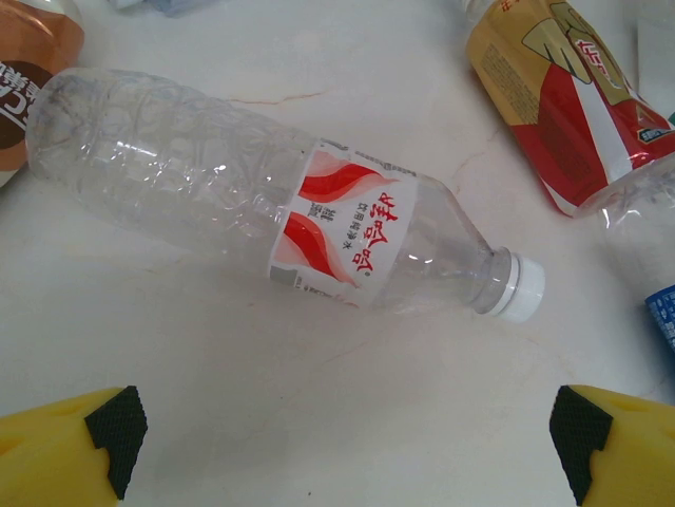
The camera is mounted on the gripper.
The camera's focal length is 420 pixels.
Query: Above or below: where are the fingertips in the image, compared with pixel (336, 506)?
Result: The fingertips appear above pixel (336, 506) in the image.
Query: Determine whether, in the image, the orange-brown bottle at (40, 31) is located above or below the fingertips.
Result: The orange-brown bottle at (40, 31) appears above the fingertips in the image.
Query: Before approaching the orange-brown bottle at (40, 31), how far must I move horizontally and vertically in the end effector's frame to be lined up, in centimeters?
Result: Shift 13.9 cm to the left and 8.2 cm up.
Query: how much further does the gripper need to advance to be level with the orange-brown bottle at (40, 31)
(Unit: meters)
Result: 0.144 m more.
